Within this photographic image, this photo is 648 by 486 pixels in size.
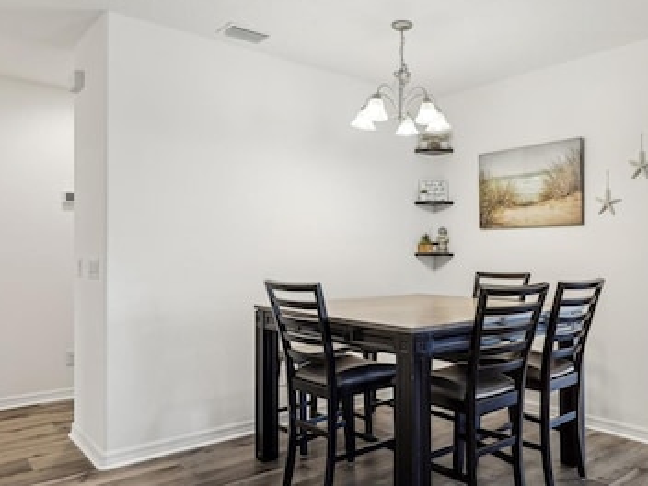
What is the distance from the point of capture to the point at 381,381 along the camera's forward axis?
2.81m

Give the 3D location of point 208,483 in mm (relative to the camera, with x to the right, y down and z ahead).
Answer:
(-559, 1203, 2975)

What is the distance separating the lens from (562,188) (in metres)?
3.79

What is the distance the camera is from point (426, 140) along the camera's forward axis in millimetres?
4401

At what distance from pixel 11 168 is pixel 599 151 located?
423 centimetres

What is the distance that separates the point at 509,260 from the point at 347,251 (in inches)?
47.7

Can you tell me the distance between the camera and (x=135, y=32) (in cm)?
343

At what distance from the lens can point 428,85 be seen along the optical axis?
4.41 metres

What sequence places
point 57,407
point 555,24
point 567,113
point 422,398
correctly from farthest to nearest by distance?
point 57,407, point 567,113, point 555,24, point 422,398

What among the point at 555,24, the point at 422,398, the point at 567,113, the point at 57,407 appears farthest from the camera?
the point at 57,407

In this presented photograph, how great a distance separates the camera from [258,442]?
3.26 metres

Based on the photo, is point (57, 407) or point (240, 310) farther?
point (57, 407)

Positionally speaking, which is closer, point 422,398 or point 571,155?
point 422,398

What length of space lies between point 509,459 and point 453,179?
8.63 ft

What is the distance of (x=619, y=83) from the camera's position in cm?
346

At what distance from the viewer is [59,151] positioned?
488 cm

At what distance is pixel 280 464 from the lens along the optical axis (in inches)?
125

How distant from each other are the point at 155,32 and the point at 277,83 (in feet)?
2.67

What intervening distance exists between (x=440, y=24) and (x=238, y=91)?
4.39 feet

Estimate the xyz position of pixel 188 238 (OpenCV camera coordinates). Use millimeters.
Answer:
(-781, -23, 3603)

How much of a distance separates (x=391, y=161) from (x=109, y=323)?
238 centimetres

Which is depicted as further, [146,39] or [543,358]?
[146,39]

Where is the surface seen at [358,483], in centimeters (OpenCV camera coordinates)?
(18, 119, 285)
